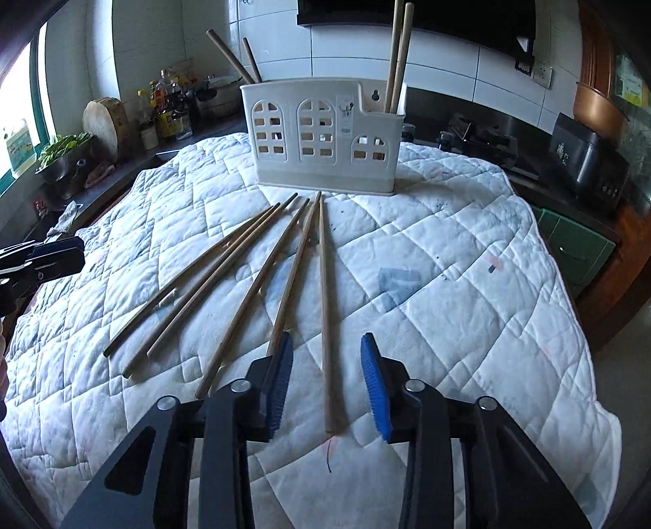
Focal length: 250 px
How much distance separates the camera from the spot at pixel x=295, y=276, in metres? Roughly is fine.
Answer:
About 0.21 m
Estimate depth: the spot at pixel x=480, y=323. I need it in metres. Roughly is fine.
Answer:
About 0.17 m
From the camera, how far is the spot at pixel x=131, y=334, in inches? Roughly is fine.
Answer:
About 7 in
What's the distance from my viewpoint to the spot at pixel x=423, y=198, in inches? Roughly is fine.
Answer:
About 12 in
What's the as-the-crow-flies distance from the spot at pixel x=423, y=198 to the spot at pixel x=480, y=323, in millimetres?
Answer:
About 186 mm
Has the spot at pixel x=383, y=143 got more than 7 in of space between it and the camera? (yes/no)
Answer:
Yes
